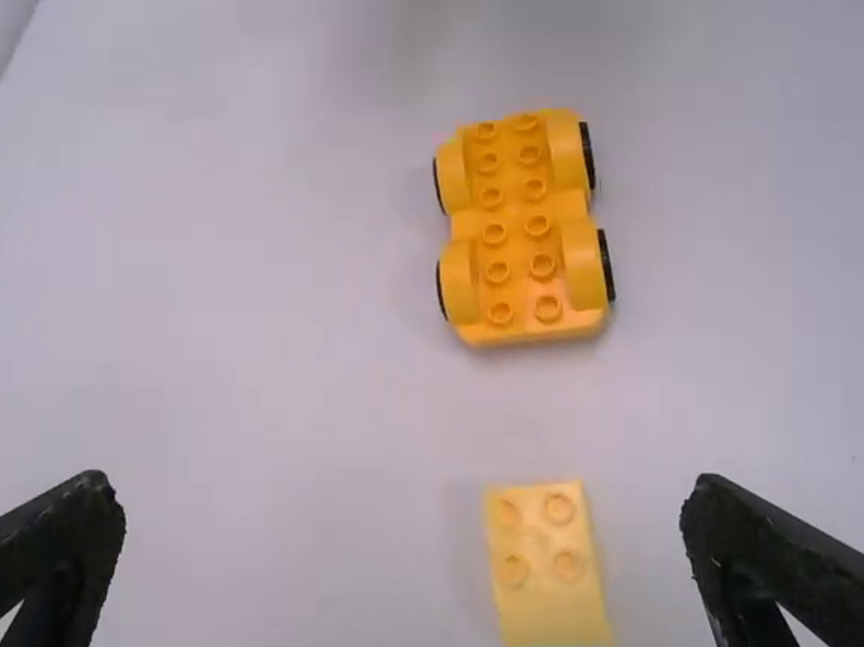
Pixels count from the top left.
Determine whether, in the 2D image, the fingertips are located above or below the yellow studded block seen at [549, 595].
In the 2D image, the fingertips are above the yellow studded block seen at [549, 595].
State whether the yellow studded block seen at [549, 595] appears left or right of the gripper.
Pretty sure it's right.
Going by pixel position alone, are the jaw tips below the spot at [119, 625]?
No.
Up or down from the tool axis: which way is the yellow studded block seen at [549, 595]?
Move the gripper down.
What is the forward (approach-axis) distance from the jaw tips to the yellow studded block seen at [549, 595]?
4.4 cm.
